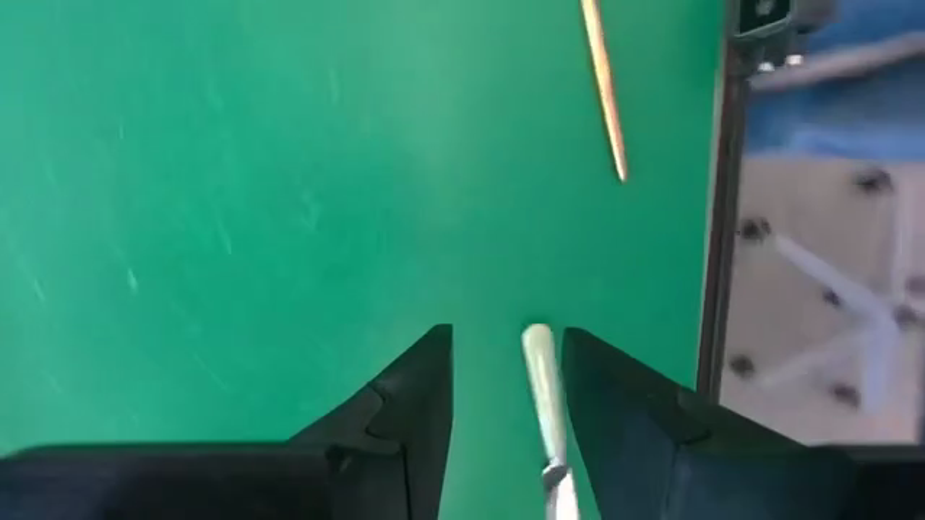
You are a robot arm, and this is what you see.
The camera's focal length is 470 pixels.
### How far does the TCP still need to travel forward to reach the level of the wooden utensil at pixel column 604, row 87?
21.0 centimetres

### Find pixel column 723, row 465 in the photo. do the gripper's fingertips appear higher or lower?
Higher

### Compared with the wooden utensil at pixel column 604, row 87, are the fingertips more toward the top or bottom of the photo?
Bottom

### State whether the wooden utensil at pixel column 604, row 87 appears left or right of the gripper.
Right

